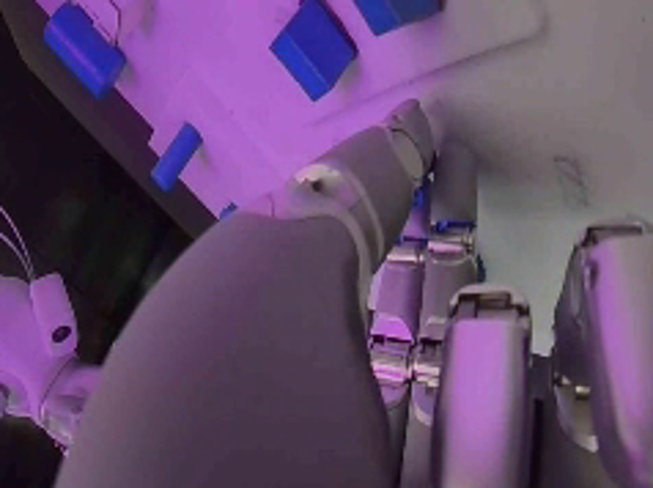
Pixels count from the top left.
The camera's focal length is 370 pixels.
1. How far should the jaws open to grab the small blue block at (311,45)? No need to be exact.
21 millimetres
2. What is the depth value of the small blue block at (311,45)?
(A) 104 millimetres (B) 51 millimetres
(A) 104 millimetres
